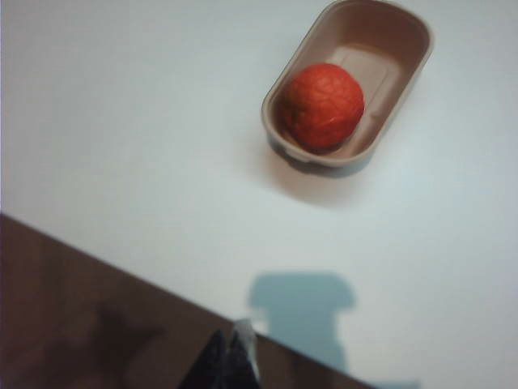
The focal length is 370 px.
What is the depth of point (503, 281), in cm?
31.0
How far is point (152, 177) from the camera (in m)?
0.378
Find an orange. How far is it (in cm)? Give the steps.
Location: (322, 105)
Edges: (295, 141), (347, 71)
Span in pixels = sqrt((347 - 295)**2 + (141 - 71)**2) = 87 px
Physical span ~ 7.6 cm
Depth = focal length * physical span / span in pixels = 370 * 7.6 / 87 = 32.3 cm
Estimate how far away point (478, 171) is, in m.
0.344
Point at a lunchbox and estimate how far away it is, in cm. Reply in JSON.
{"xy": [275, 105], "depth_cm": 34.5}
